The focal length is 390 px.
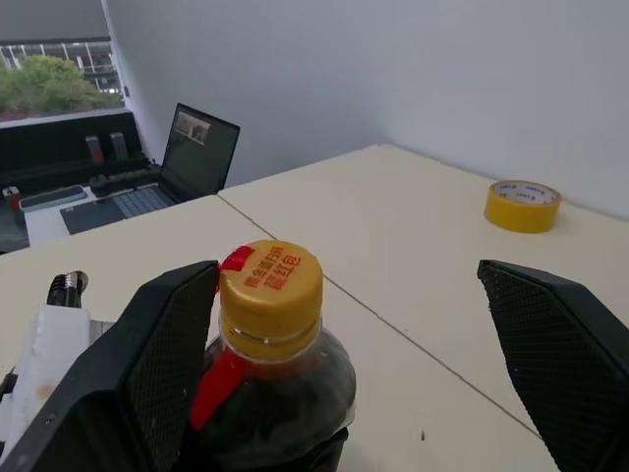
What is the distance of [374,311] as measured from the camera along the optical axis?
0.349 meters

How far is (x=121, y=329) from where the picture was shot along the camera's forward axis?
6.5cm

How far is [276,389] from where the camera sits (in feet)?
0.351

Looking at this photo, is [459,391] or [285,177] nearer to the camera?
[459,391]

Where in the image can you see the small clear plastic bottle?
(270, 378)

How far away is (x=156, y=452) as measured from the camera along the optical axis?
2.56 inches

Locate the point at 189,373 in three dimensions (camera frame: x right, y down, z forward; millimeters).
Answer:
(-25, 28, 79)

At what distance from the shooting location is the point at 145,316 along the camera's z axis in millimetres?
68

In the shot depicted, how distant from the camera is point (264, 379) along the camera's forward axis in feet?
0.348

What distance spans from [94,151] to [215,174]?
0.803m

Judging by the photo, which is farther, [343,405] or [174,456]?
[343,405]

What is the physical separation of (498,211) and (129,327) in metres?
0.485

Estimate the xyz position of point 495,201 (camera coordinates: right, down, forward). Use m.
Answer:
(0.228, -0.044, 0.470)

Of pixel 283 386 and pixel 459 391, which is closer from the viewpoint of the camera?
pixel 283 386

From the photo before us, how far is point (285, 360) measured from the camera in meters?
0.104

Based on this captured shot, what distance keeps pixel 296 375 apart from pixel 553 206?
0.457 m

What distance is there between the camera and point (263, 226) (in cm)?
49.3
